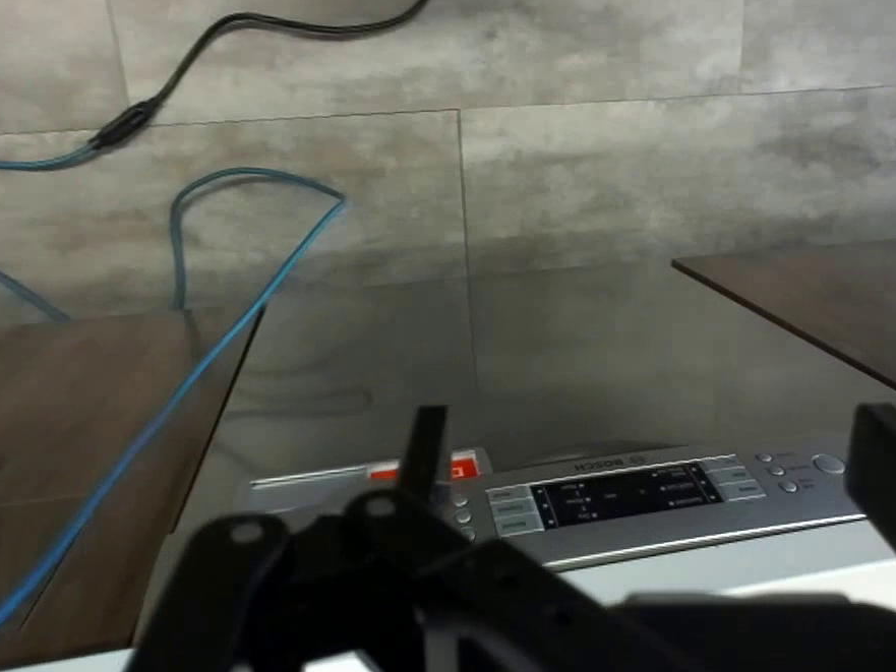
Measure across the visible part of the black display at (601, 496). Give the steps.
Actual size: about 12.0 cm
Opposite edges: (537, 507), (709, 480)
Size in the image = sqrt((709 - 537)^2 + (507 - 480)^2) = 174 px
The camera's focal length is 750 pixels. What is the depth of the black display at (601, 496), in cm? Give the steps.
Distance = focal length * actual size / size in the image = 750 * 12.0 / 174 = 51.7 cm
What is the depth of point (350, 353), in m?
0.84
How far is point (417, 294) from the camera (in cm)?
109.1
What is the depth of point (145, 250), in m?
1.10
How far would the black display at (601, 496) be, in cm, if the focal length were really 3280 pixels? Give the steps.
Distance = focal length * actual size / size in the image = 3280 * 12.0 / 174 = 226.2 cm
